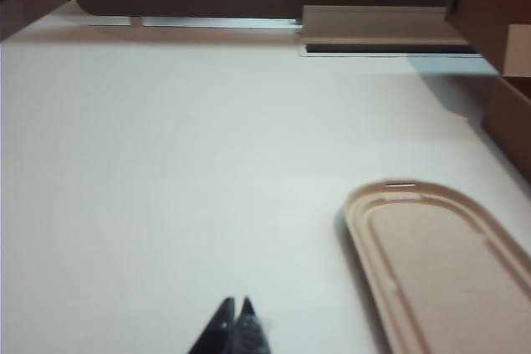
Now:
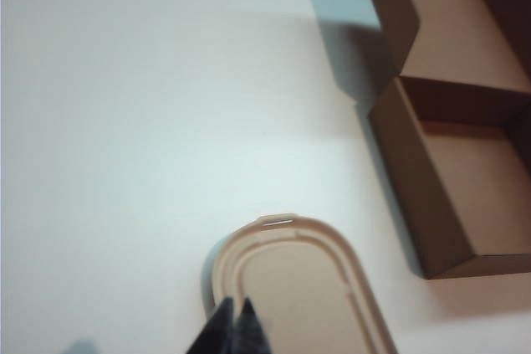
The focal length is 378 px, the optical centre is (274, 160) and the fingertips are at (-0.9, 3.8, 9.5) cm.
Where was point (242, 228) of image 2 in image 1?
[366, 183]
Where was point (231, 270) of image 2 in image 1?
[360, 215]
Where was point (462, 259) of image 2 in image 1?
out of view
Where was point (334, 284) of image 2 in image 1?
[468, 234]
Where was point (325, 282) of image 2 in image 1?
[459, 232]
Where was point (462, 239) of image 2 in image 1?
out of view
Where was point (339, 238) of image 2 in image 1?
[467, 200]
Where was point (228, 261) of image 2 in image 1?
[356, 209]
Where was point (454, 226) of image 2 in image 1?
out of view
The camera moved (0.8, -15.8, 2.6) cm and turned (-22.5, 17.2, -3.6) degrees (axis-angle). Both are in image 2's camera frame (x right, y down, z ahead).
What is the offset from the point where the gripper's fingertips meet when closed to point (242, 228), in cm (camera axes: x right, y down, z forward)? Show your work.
In image 1: (366, 183)
Lens distortion: small
Corrected for the turn = (366, 183) rotated by (22.5, -17.2, 3.6) degrees = (254, 32)
Disparity in y = 32 - 228 = -196 px
Pixels from centre = 32 - 160 = -128 px
Depth = (focal length · move down - pixels from centre · move ahead) / disparity = (378 · (-15.8) - (-128) · 2.6) / (-196) = (-5972.4 - (-332.8)) / (-196) = -5639.6 / (-196) = 28.8 cm
Right of the camera = (x - centre x) · depth / focal length = (242 - 274) · 28.8 / 378 = -2.4 cm
Down from the camera = (y - centre y) · depth / focal length = (228 - 160) · 28.8 / 378 = 5.2 cm
From the fingertips = (right, down, depth) - fingertips = (-2.4, 5.2, 28.8) - (-0.9, 3.8, 9.5) = (-1.5, 1.4, 19.3) cm
Would closing now pinch that exact spot? no
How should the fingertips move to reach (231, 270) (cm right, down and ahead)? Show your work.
In image 1: (360, 215)
Lens distortion: small
Corrected for the turn = (360, 215) rotated by (22.5, -17.2, 3.6) degrees = (245, 65)
Disparity in y = 65 - 270 = -205 px
Pixels from centre = 65 - 160 = -95 px
Depth = (focal length · move down - pixels from centre · move ahead) / disparity = (378 · (-15.8) - (-95) · 2.6) / (-205) = (-5972.4 - (-247)) / (-205) = -5725.4 / (-205) = 27.9 cm
Right of the camera = (x - centre x) · depth / focal length = (231 - 274) · 27.9 / 378 = -3.2 cm
Down from the camera = (y - centre y) · depth / focal length = (270 - 160) · 27.9 / 378 = 8.1 cm
From the fingertips = (right, down, depth) - fingertips = (-3.2, 8.1, 27.9) - (-0.9, 3.8, 9.5) = (-2.3, 4.3, 18.4) cm
Would closing now pinch that exact spot? no
